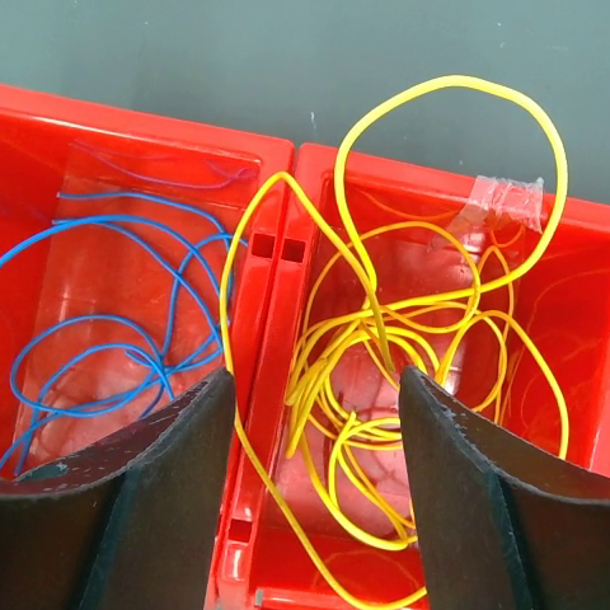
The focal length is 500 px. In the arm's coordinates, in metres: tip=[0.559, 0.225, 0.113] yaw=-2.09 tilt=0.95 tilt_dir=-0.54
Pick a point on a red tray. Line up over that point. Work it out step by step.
Red tray: at (578, 310)
Going straight down, the gripper lands at: (315, 368)
Offset right in the image: about 0.096 m
Offset up in the image: about 0.022 m
Image right, in the arm's axes = (cos(yaw), sin(yaw)) = (cos(-2.09), sin(-2.09)) = (-0.496, -0.868)
Image up, in the arm's axes = (-sin(yaw), cos(yaw)) = (0.868, -0.496)
Move = offset right * image right + offset up * image up = 0.096 * (-0.496, -0.868) + 0.022 * (0.868, -0.496) = (-0.029, -0.094) m
Goal = tip + move = (0.559, 0.225) + (-0.029, -0.094) = (0.530, 0.131) m
Length of the move = sqrt((-0.029)^2 + (-0.094)^2) = 0.098 m
Lined up before moving (within 0.02 m)? 0.098 >= 0.02, so no
